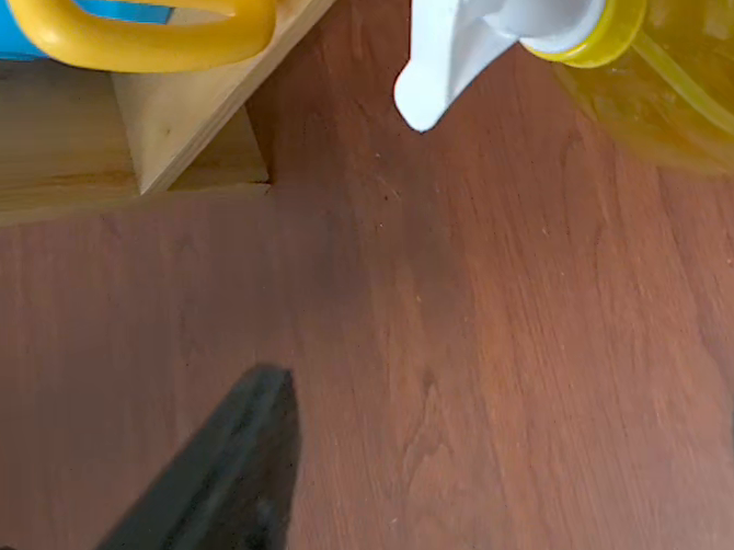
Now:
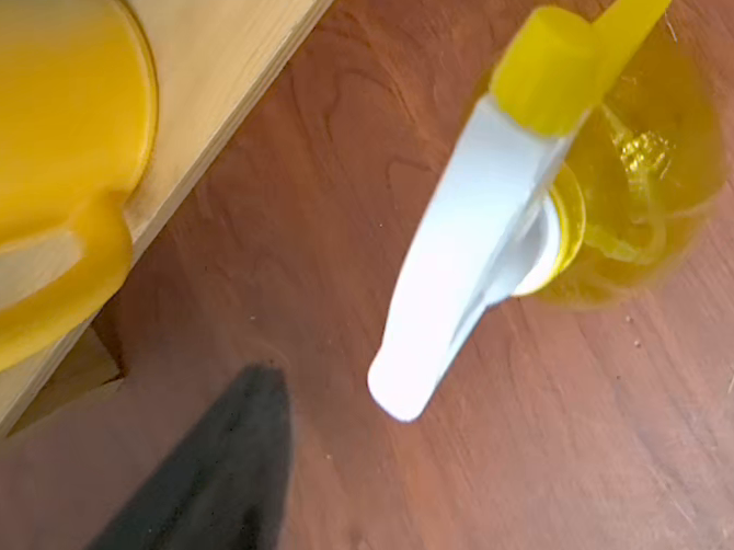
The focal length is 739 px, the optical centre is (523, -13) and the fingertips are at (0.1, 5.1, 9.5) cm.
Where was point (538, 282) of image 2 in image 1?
[578, 49]
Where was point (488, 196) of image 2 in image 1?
out of view
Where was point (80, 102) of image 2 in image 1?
out of view
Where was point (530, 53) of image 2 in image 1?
out of view
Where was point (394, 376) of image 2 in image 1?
[410, 75]
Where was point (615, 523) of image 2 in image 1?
[674, 444]
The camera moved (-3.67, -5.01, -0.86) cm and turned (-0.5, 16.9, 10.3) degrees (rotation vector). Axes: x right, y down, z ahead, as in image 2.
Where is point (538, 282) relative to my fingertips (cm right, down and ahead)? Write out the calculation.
Match in image 1: (578, 49)
Lens distortion: small
With the camera's turn undone = (578, 49) rotated by (0.5, -16.9, -10.3) degrees = (368, 53)
Disparity in y = 53 - 282 = -229 px
Pixels from centre = 53 - (-13) = 66 px
Depth = (focal length * move down - pixels from centre * move ahead) / disparity = (739 * (-5.01) - 66 * (-0.86)) / (-229) = (-3702.39 - (-56.76)) / (-229) = -3645.63 / (-229) = 15.9 cm
Right of the camera ≈ 0.3 cm
Down from the camera ≈ 5.9 cm
From the fingertips = (right, down, depth) - fingertips = (0.3, 5.9, 15.9) - (0.1, 5.1, 9.5) = (0.2, 0.8, 6.4) cm
Is that point where the fingertips would close? no
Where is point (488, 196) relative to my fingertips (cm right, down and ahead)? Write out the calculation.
Match in image 1: out of view, so can't triangulate
Estimated depth ≈ 11.9 cm
Right of the camera ≈ -0.6 cm
Down from the camera ≈ 3.1 cm
From the fingertips = (right, down, depth) - fingertips = (-0.6, 3.1, 11.9) - (0.1, 5.1, 9.5) = (-0.7, -2.0, 2.4) cm
Is that point where the fingertips would close? no
